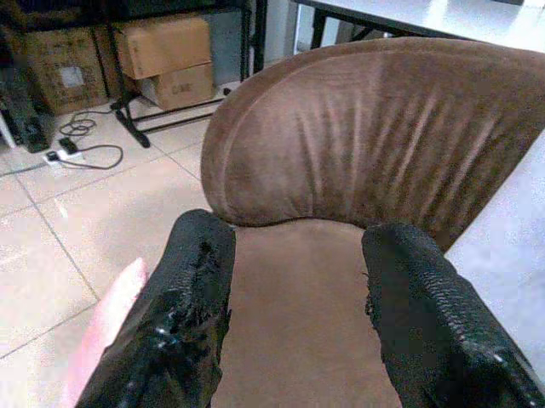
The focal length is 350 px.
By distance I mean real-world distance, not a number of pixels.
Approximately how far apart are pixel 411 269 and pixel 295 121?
594 millimetres

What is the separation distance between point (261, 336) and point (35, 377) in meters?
0.67

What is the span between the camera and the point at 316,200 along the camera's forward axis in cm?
72.4

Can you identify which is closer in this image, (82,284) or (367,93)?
(367,93)

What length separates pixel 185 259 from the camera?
7.0 centimetres

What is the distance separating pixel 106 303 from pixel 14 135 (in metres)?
1.27

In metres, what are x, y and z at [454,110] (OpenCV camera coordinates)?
(0.314, -0.159, 0.598)

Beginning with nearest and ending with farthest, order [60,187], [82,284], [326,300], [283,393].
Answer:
[283,393]
[326,300]
[82,284]
[60,187]

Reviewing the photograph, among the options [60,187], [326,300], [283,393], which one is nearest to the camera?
[283,393]

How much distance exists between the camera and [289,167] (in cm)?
67.0

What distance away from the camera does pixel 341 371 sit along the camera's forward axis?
1.545ft

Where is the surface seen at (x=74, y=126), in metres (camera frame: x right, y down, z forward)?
(-0.961, -0.366, 1.665)

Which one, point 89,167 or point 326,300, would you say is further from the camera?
point 89,167

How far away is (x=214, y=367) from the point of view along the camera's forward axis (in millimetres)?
69

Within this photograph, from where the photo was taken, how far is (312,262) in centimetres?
63.4

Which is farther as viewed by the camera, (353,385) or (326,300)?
(326,300)

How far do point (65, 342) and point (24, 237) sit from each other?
1.479ft

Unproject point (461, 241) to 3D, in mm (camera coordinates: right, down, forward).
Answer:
(251, 53, 459)

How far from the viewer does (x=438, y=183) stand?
616 mm

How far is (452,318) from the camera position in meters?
0.06

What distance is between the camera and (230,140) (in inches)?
24.75

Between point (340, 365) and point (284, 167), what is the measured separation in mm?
356

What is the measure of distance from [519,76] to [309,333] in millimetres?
534
